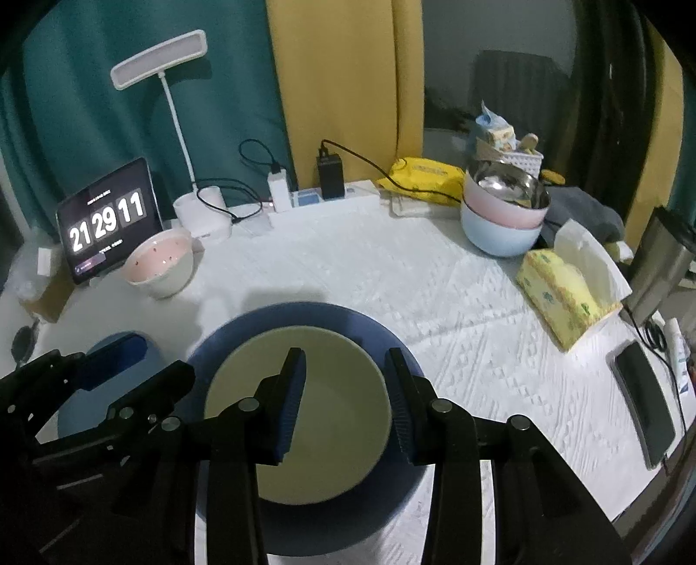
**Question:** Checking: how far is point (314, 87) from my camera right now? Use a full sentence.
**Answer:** Seen from the camera, point (314, 87) lies at a depth of 0.323 m.

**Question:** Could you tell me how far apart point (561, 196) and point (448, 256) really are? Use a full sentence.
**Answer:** The straight-line distance between point (561, 196) and point (448, 256) is 0.253 m.

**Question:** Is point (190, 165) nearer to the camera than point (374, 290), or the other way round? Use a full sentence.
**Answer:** Between point (374, 290) and point (190, 165), the lens is nearest to point (374, 290).

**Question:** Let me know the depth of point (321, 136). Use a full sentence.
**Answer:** By my estimate, point (321, 136) is 0.389 m from the camera.

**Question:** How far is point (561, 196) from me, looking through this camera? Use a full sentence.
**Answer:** The camera's distance to point (561, 196) comes out to 0.324 m.

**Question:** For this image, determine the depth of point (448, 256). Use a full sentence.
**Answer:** Measured from the camera, point (448, 256) is 0.336 m away.

